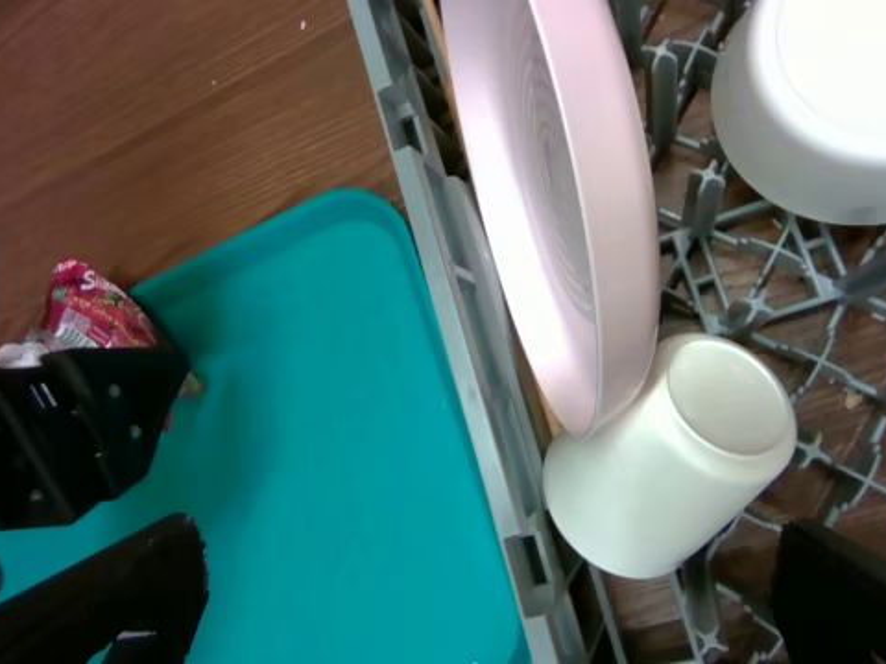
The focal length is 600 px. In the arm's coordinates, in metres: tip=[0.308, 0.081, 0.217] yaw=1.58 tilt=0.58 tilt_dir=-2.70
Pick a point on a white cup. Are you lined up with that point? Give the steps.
White cup: pixel (650, 480)
Where the gripper would land: (580, 457)
Error right in the picture ≈ 0.025 m
Error up in the picture ≈ -0.005 m
Picture right, in the arm's axes = (cos(yaw), sin(yaw)) = (cos(1.58), sin(1.58)) = (-0.009, 1.000)
Picture up, in the arm's axes = (-sin(yaw), cos(yaw)) = (-1.000, -0.009)
Move = error right × picture right + error up × picture up = 0.025 × (-0.009, 1.000) + (-0.005) × (-1.000, -0.009) = (0.005, 0.025) m
Target = tip + move = (0.308, 0.081) + (0.005, 0.025) = (0.313, 0.106) m
Distance to move = √(0.005² + 0.025²) = 0.025 m
Lined up (within 0.02 m)? 0.025 ≥ 0.02, so no
